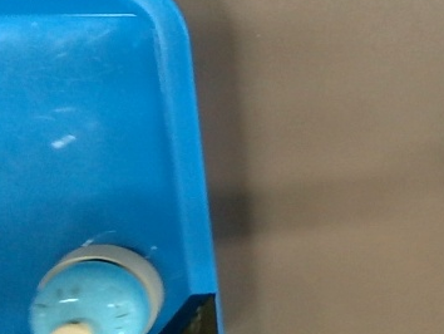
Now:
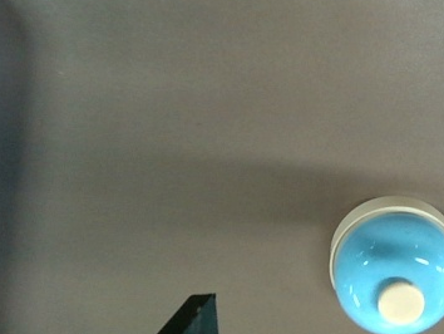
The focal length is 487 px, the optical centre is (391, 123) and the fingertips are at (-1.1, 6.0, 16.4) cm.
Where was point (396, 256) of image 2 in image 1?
out of view
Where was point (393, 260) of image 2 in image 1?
out of view
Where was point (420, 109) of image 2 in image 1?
out of view
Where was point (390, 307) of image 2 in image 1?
out of view
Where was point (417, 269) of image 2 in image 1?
out of view
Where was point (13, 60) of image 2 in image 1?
[215, 31]
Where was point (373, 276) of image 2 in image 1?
out of view
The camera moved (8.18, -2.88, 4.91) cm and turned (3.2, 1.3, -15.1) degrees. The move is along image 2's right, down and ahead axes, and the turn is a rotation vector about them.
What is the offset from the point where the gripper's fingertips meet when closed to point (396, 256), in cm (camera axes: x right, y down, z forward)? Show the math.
In image 1: out of view, so can't triangulate
Estimated depth ≈ 21.1 cm
Right of the camera = (x - centre x) × depth / focal length = (396 - 391) × 21.1 / 487 = 0.2 cm
Down from the camera = (y - centre y) × depth / focal length = (256 - 123) × 21.1 / 487 = 5.8 cm
Offset = (right, down, depth) - fingertips = (0.2, 5.8, 21.1) - (-1.1, 6.0, 16.4) = (1.3, -0.2, 4.7) cm
Is that point where the fingertips would close? no
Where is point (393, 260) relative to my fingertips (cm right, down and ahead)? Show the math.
In image 1: out of view, so can't triangulate
Estimated depth ≈ 21.0 cm
Right of the camera = (x - centre x) × depth / focal length = (393 - 391) × 21.0 / 487 = 0.1 cm
Down from the camera = (y - centre y) × depth / focal length = (260 - 123) × 21.0 / 487 = 5.9 cm
Offset = (right, down, depth) - fingertips = (0.1, 5.9, 21.0) - (-1.1, 6.0, 16.4) = (1.2, -0.1, 4.6) cm
Is that point where the fingertips would close? no
